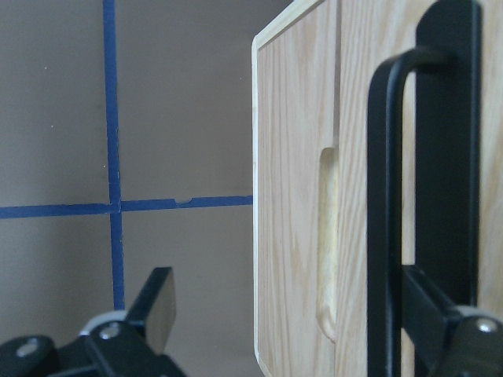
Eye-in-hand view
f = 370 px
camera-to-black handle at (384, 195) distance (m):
0.14
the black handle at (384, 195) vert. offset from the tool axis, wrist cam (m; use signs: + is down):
-0.04
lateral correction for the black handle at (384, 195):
right
